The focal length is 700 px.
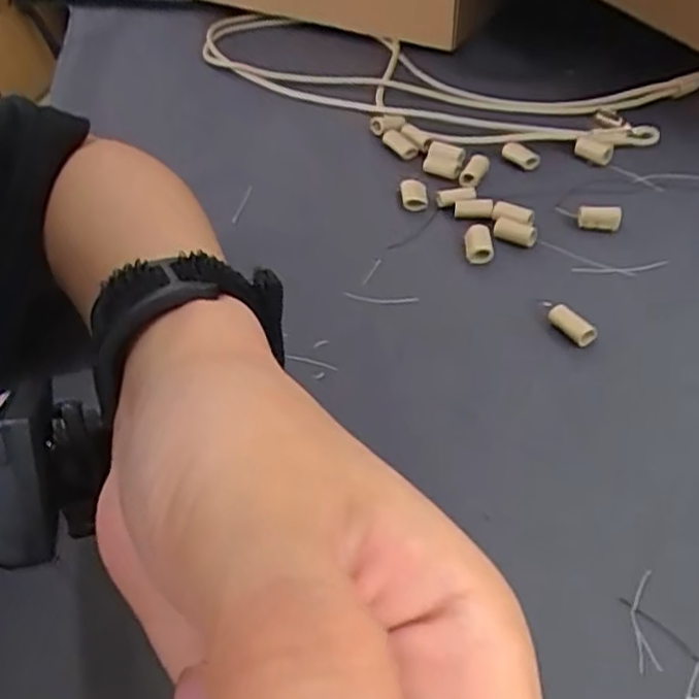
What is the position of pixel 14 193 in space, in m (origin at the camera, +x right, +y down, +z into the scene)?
(-0.127, -0.059, 0.265)

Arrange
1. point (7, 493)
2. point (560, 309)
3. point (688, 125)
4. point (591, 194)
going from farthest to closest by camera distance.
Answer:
point (688, 125)
point (591, 194)
point (560, 309)
point (7, 493)

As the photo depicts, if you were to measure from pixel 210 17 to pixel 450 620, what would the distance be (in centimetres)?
58.4

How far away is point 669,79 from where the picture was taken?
0.459 metres

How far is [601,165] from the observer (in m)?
0.420

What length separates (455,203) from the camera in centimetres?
37.6

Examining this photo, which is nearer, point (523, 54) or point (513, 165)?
point (513, 165)

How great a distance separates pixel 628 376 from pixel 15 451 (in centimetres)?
24.9

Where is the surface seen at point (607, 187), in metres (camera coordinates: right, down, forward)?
(0.145, -0.091, 0.394)

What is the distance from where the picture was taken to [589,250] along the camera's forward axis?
355mm

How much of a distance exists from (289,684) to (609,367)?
0.275 metres

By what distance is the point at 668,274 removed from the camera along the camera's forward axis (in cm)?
34.5

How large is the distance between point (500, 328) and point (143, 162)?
6.81 inches

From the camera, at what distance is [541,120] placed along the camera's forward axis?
450 millimetres

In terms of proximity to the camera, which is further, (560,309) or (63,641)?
(560,309)

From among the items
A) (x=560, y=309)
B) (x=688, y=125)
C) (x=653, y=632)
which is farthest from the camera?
(x=688, y=125)

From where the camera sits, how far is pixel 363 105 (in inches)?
17.54

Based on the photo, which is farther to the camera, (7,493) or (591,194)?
(591,194)

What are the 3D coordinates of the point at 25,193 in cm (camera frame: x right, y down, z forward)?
(-12.5, -6.0, 27.0)

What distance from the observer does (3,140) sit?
0.880 ft

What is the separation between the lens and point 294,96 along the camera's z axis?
48.4 cm

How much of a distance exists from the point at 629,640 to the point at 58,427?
180mm

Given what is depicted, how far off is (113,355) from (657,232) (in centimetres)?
29.4
